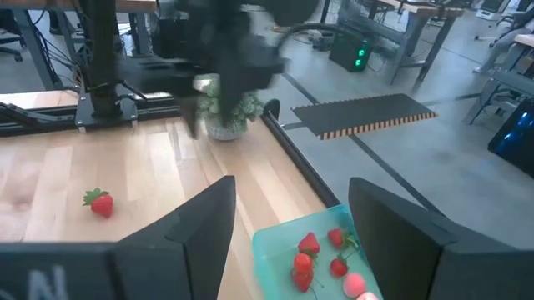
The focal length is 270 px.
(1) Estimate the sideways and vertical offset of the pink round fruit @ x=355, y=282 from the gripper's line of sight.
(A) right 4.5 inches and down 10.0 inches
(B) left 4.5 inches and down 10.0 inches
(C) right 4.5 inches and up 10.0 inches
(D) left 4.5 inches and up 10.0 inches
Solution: A
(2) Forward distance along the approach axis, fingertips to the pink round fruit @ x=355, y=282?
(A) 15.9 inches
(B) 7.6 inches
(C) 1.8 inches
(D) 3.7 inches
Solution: B
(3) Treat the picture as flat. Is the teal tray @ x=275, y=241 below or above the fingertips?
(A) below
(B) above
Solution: A
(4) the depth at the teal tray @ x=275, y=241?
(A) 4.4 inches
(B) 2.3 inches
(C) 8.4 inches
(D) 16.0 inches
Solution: D
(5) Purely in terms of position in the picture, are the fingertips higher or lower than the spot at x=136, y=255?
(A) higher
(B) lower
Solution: A
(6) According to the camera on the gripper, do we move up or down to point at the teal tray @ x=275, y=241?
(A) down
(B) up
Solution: A
